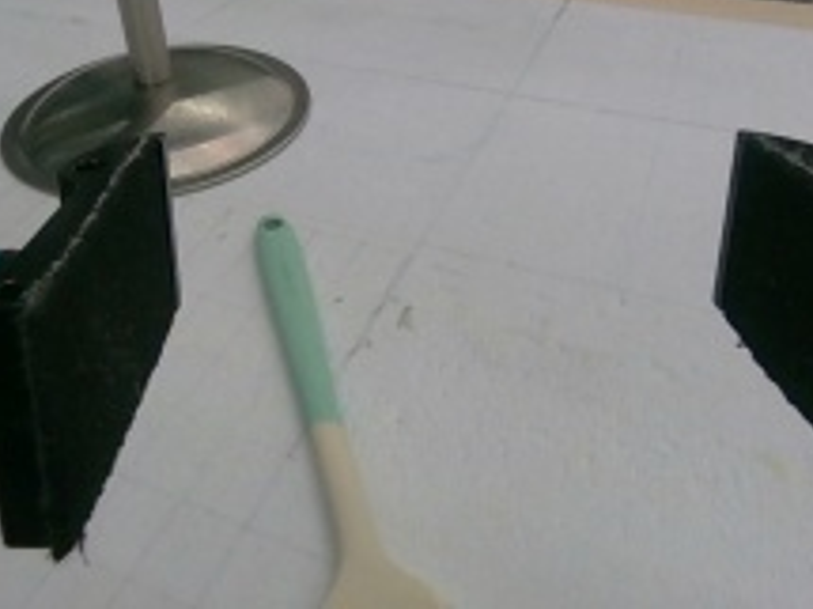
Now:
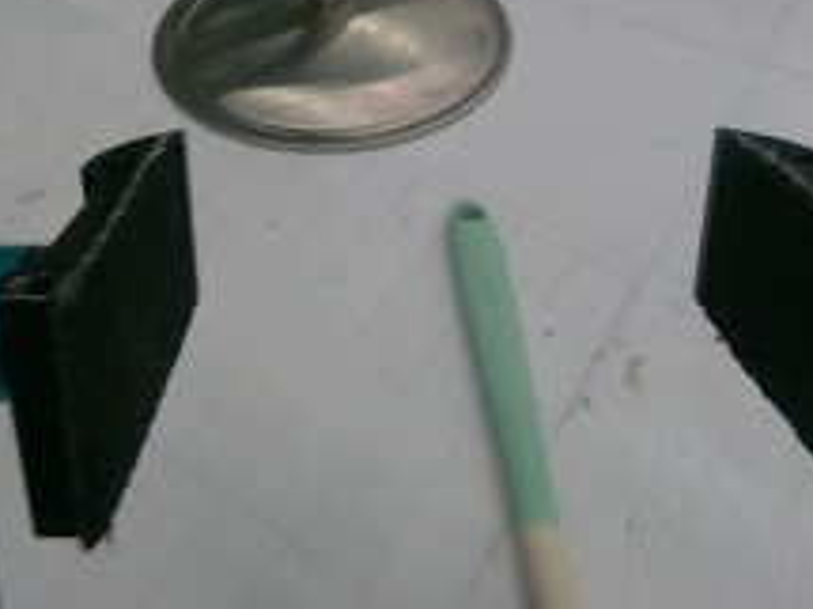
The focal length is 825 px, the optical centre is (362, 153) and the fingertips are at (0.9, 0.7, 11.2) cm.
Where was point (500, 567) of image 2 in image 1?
[297, 463]
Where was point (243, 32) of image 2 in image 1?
[81, 119]
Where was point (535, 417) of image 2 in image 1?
[325, 359]
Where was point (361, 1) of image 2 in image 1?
[182, 85]
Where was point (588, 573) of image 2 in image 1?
[367, 455]
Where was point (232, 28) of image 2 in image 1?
[73, 121]
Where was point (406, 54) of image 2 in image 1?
[219, 120]
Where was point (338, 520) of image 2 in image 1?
[163, 453]
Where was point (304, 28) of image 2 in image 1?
[133, 109]
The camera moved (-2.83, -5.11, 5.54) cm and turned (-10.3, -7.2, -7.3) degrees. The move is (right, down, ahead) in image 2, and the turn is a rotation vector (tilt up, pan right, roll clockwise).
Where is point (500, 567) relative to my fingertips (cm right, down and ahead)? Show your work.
Same point in image 1: (297, 463)
Lens distortion: small
Without the rotation = (297, 463) rotated by (10.3, 7.2, 7.3) degrees = (374, 298)
Disparity in y = 298 - 567 = -269 px
Pixels from centre = 298 - 153 = 145 px
Depth = (focal length × move down - pixels from centre × move ahead) / disparity = (825 × (-5.11) - 145 × 5.54) / (-269) = (-4215.75 - 803.3) / (-269) = -5019.05 / (-269) = 18.7 cm
Right of the camera = (x - centre x) × depth / focal length = (500 - 362) × 18.7 / 825 = 3.1 cm
Down from the camera = (y - centre y) × depth / focal length = (567 - 153) × 18.7 / 825 = 9.4 cm
Offset = (right, down, depth) - fingertips = (3.1, 9.4, 18.7) - (0.9, 0.7, 11.2) = (2.2, 8.7, 7.5) cm
Between the fingers? no
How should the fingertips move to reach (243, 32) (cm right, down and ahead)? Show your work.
Same point in image 1: (81, 119)
Lens distortion: small
Without the rotation = (81, 119) rotated by (10.3, 7.2, 7.3) degrees = (202, -57)
Disparity in y = -57 - 32 = -89 px
Pixels from centre = -57 - 153 = -210 px
Depth = (focal length × move down - pixels from centre × move ahead) / disparity = (825 × (-5.11) - (-210) × 5.54) / (-89) = (-4215.75 - (-1163.4)) / (-89) = -3052.35 / (-89) = 34.3 cm
Right of the camera = (x - centre x) × depth / focal length = (243 - 362) × 34.3 / 825 = -4.9 cm
Down from the camera = (y - centre y) × depth / focal length = (32 - 153) × 34.3 / 825 = -5.0 cm
Offset = (right, down, depth) - fingertips = (-4.9, -5.0, 34.3) - (0.9, 0.7, 11.2) = (-5.8, -5.7, 23.1) cm
Between the fingers? no
